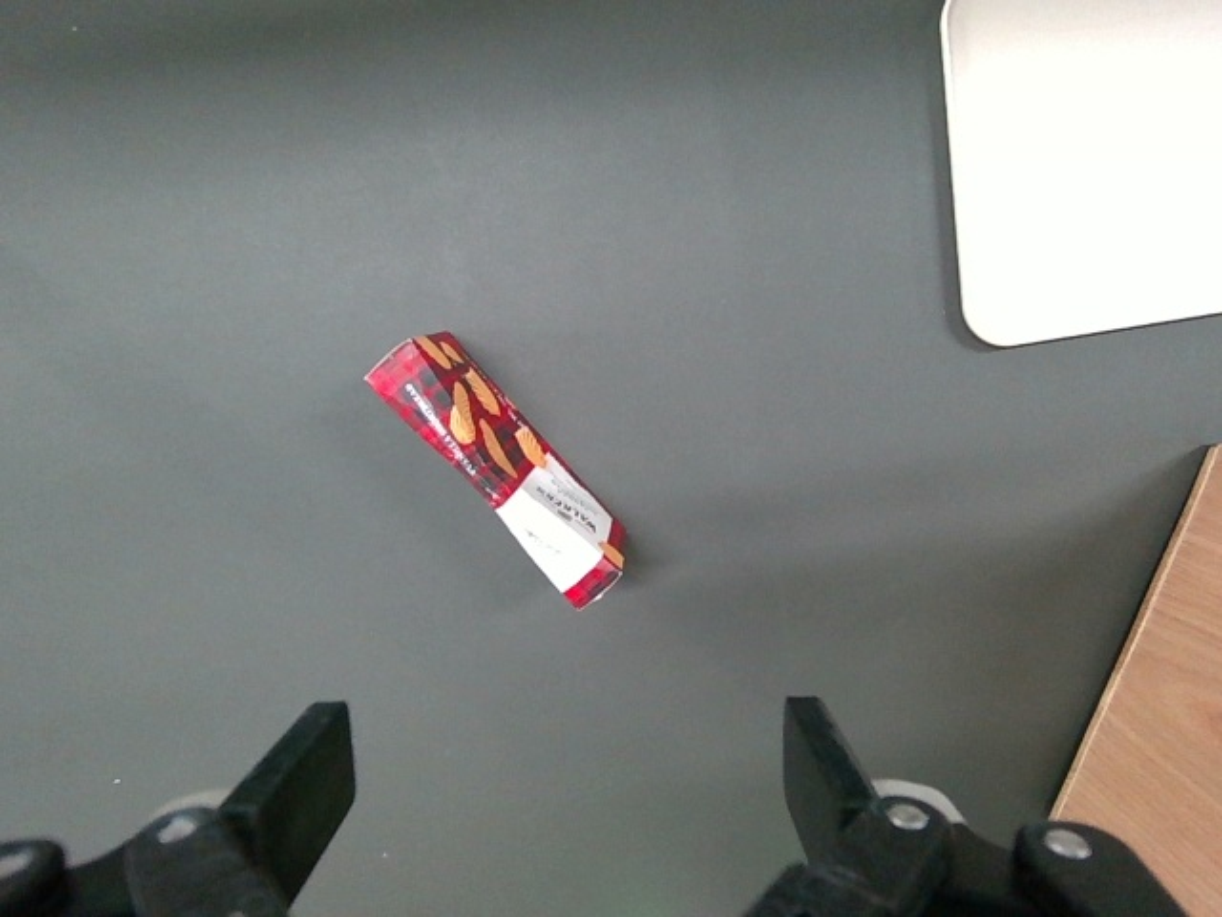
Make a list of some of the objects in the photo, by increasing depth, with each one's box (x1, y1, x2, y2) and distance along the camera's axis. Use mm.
1. red snack bar: [367, 332, 624, 609], 481 mm
2. white tray: [941, 0, 1222, 346], 539 mm
3. brown wooden board: [1054, 447, 1222, 915], 543 mm

